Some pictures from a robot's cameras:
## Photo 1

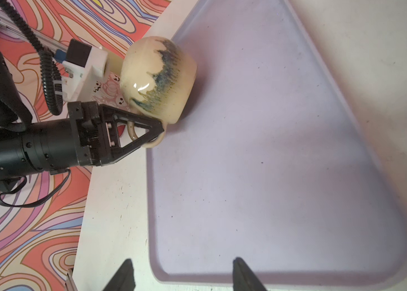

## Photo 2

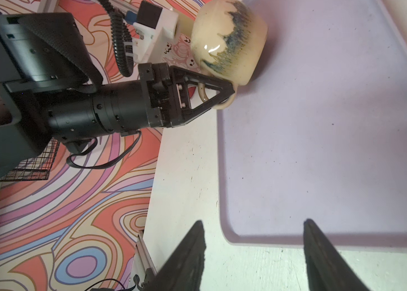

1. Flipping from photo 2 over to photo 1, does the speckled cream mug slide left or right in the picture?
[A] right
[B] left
B
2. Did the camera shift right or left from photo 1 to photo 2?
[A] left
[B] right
A
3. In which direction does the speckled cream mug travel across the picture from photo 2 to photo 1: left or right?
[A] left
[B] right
A
